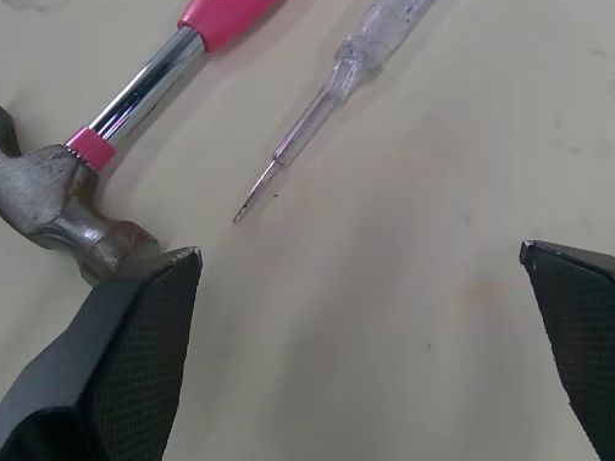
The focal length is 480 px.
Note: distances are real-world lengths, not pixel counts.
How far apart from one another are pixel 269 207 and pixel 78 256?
51 mm

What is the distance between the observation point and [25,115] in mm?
145

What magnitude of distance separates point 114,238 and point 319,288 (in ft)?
0.18

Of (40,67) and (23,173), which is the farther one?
(40,67)

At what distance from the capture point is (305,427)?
0.12 metres

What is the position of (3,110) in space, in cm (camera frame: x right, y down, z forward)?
(-9.1, -3.6, 14.3)

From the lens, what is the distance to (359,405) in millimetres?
120

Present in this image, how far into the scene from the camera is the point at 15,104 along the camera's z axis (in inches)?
5.75

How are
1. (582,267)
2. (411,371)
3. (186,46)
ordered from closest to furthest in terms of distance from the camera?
(582,267) → (411,371) → (186,46)

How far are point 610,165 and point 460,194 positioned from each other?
48 mm

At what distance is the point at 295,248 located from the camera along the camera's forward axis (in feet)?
0.44

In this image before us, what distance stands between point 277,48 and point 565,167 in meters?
0.10

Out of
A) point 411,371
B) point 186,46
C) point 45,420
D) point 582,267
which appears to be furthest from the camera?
point 186,46

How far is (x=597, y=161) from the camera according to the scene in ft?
0.47

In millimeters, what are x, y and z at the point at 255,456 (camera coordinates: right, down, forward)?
(-12, 53, 114)

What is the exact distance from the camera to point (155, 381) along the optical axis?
7.5 centimetres

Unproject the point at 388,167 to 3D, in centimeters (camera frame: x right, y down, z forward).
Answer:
(2.4, -1.9, 14.1)

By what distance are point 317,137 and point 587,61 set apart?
9.3cm

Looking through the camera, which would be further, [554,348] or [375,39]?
[375,39]

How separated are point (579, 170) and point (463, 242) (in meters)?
0.04

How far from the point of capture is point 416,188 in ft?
0.46

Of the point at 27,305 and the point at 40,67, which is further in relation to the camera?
the point at 40,67

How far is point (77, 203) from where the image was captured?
12.8cm
